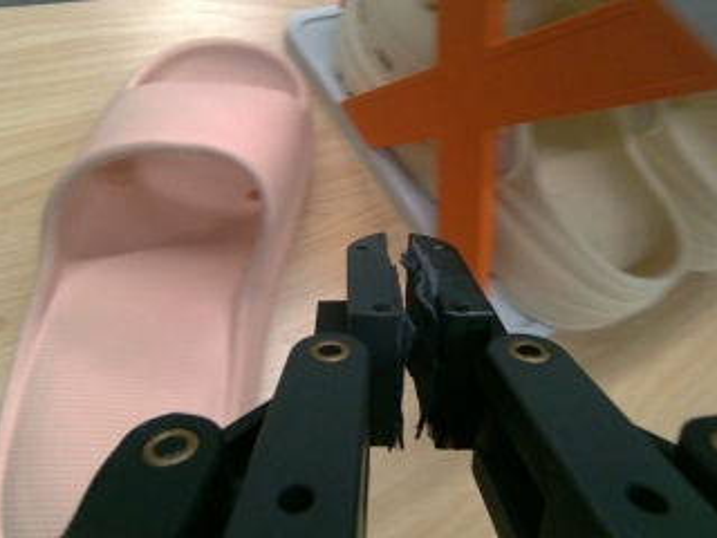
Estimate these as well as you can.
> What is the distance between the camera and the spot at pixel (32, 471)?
Roughly 0.176 m.
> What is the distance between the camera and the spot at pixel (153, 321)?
Roughly 0.214 m.
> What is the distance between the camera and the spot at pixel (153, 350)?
Roughly 0.208 m.
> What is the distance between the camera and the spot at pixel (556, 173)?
Roughly 0.267 m.
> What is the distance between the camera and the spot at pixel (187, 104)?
Roughly 0.194 m.
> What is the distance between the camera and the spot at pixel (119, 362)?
Roughly 0.202 m.
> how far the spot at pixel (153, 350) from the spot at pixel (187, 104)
Roughly 0.105 m.
